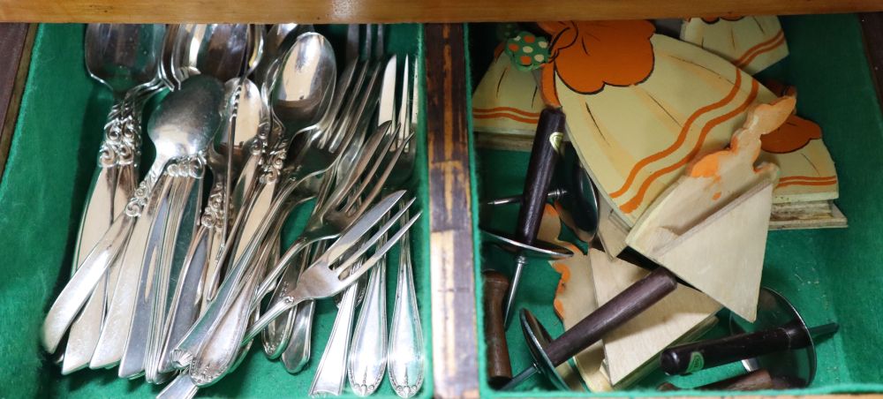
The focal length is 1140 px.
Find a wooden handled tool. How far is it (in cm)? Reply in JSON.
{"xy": [535, 190], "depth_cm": 56.1}
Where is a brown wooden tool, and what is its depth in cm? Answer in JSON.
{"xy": [590, 326], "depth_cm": 53.5}
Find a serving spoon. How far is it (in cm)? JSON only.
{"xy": [115, 159], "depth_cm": 58.3}
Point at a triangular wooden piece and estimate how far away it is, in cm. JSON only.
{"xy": [718, 217], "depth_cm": 54.0}
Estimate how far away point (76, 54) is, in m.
0.603
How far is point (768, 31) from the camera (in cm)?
62.1
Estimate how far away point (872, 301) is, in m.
0.552
